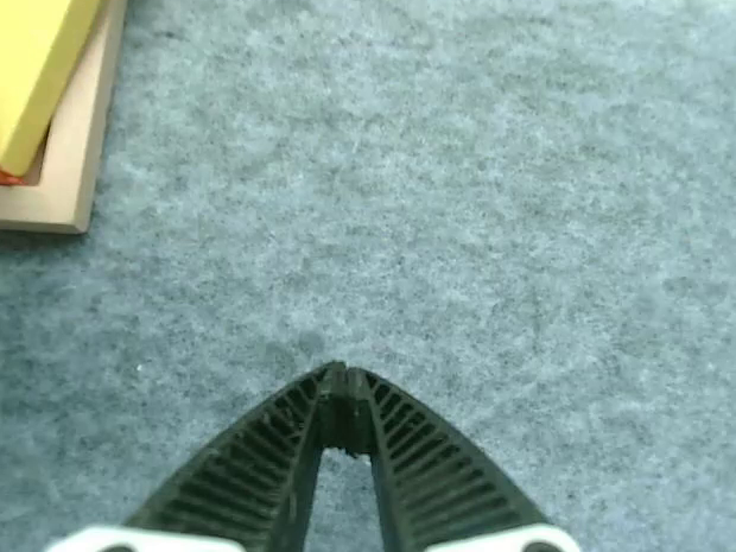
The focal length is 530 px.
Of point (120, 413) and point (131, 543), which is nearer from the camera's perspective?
point (131, 543)

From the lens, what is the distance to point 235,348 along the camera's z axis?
142mm

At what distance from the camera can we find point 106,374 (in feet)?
0.46

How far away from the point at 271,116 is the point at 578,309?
10.4 cm

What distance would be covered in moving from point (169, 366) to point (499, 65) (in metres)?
0.13

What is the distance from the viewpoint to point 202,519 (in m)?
0.08

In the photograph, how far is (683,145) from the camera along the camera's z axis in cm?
16.3

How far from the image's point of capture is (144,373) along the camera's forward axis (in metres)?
0.14

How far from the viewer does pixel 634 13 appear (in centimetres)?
17.3

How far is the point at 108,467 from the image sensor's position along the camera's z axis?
13.4cm

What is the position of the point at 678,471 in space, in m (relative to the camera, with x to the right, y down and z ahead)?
(0.083, 0.052, 0.141)

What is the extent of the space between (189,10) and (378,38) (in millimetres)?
57

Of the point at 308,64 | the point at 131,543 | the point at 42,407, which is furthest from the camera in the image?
the point at 308,64

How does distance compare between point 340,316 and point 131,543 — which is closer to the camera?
point 131,543

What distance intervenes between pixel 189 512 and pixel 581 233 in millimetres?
125

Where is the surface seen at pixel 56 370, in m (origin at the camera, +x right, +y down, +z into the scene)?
(-0.079, 0.024, 0.139)

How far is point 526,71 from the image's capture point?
16.6 cm
